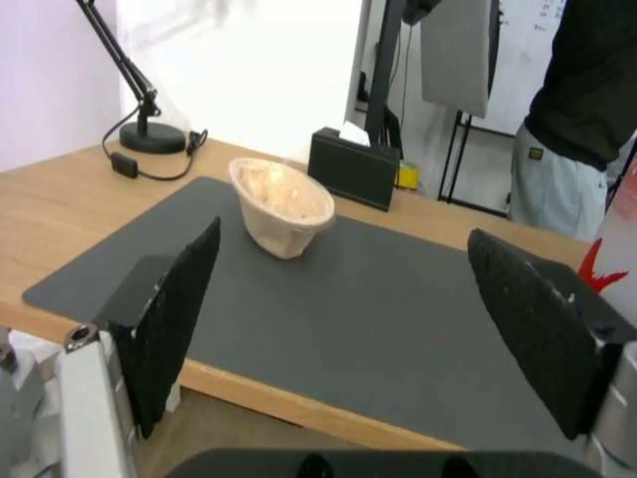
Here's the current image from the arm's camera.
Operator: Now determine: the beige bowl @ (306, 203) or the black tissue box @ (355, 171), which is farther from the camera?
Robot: The black tissue box, I'd say.
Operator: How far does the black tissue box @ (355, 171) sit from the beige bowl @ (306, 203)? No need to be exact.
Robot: I'd say 23 cm.
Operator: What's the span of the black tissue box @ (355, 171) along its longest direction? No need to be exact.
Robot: Best guess, 20 cm.
